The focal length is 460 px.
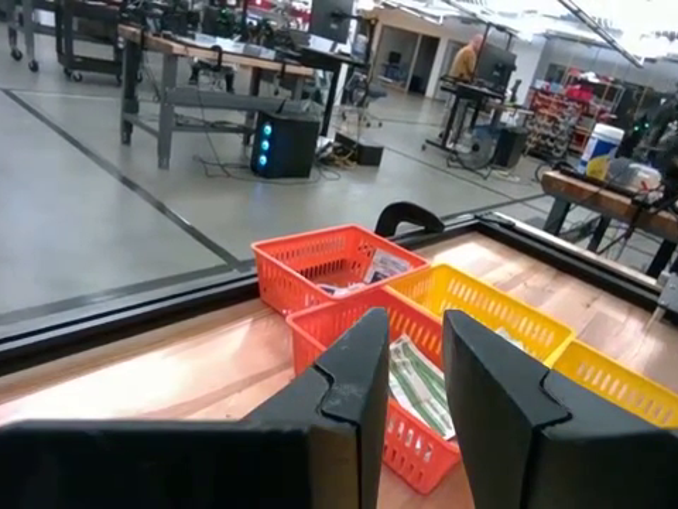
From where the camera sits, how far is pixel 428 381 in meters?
0.358

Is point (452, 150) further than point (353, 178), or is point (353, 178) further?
point (452, 150)

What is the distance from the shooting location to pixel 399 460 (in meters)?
0.292

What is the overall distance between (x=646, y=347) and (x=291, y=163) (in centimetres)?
282.7

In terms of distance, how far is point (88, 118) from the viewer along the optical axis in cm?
350.6

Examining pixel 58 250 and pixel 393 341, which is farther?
pixel 58 250

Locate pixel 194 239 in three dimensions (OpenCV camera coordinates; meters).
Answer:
(-0.647, -0.067, 2.124)

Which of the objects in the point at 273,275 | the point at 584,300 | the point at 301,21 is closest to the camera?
the point at 273,275

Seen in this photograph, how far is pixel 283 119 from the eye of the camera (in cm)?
299.1

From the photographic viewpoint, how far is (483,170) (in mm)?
3924

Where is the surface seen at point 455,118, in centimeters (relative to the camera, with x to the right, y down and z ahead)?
(102.0, -118.7, 391.5)

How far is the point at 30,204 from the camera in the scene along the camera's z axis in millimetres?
2176

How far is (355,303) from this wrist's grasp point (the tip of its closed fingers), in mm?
284

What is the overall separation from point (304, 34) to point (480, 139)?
1.671m

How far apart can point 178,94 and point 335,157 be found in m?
1.188

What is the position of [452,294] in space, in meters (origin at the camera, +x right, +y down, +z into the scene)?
(0.124, 0.043, 0.487)

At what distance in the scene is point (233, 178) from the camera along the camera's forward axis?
293.4 centimetres

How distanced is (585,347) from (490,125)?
372.9 centimetres

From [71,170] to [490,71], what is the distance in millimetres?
3176

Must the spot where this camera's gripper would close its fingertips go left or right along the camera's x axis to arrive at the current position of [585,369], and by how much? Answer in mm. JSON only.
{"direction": "right", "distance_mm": 196}

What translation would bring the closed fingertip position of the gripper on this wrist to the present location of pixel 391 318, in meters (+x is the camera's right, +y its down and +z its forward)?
(0.029, 0.038, 0.299)

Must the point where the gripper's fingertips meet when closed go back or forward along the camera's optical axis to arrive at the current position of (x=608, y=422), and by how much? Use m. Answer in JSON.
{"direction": "back", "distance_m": 0.053}

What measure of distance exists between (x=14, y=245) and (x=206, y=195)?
967 mm

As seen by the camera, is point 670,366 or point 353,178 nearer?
point 670,366

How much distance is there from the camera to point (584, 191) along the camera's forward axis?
49.85 inches

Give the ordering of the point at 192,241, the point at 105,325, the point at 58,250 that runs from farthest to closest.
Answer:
1. the point at 192,241
2. the point at 58,250
3. the point at 105,325

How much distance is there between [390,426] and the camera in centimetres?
29.0
